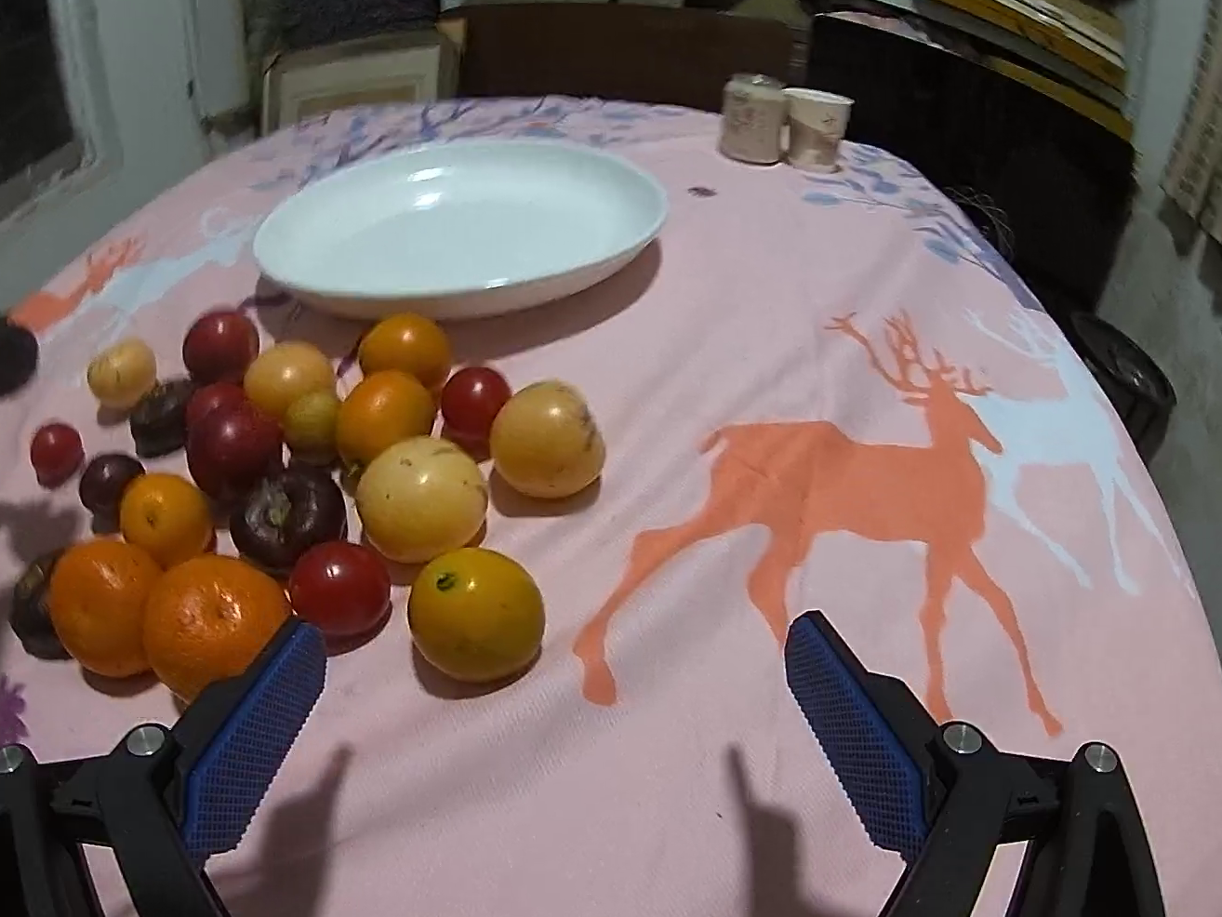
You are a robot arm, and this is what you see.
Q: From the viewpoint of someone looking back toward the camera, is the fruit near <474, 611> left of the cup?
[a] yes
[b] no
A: b
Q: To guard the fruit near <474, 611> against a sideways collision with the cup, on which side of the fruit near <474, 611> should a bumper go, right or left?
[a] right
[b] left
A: a
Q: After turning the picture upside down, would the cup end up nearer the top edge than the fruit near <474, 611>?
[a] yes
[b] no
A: b
